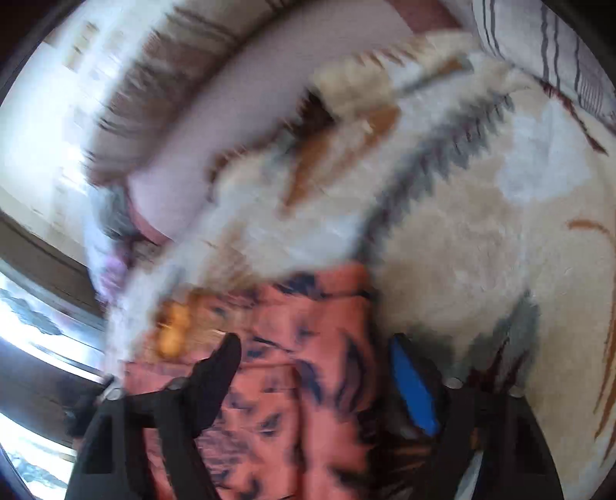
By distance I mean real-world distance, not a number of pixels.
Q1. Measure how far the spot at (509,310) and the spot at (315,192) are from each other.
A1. About 16.4 cm.

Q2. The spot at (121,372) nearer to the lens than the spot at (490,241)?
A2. No.

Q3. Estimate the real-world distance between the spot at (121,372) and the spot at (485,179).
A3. About 64.4 cm.

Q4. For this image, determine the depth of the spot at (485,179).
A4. About 9.6 cm.

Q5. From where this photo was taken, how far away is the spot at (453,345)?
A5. About 8.2 cm.

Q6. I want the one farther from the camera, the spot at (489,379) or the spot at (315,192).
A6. The spot at (315,192).

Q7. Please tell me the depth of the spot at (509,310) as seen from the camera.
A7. About 7.0 cm.

